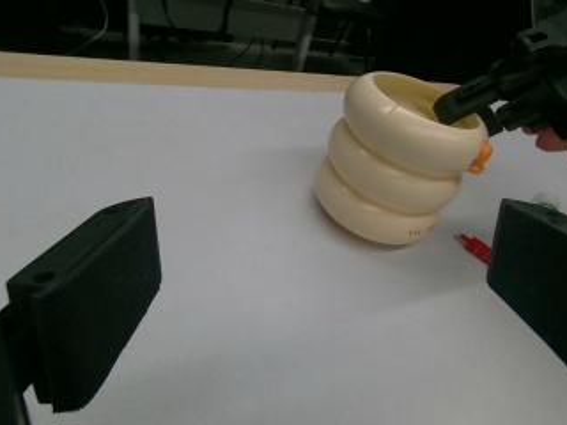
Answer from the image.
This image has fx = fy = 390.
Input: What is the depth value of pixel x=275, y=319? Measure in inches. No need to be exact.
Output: Roughly 9 in from the viewpoint.
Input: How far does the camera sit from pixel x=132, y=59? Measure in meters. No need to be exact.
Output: 1.59 m from the camera.
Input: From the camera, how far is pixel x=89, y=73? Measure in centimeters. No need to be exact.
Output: Looks like 41 cm.
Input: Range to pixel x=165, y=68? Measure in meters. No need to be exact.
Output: 0.47 m or so.
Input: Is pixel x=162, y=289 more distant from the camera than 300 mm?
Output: No
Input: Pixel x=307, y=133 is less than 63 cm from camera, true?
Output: Yes
